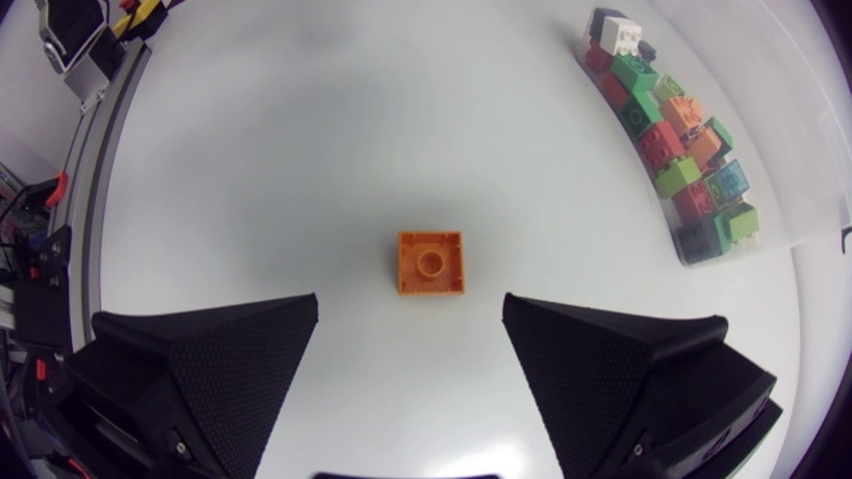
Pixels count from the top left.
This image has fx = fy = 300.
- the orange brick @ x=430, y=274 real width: 0.032 m
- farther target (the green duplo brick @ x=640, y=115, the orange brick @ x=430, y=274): the green duplo brick
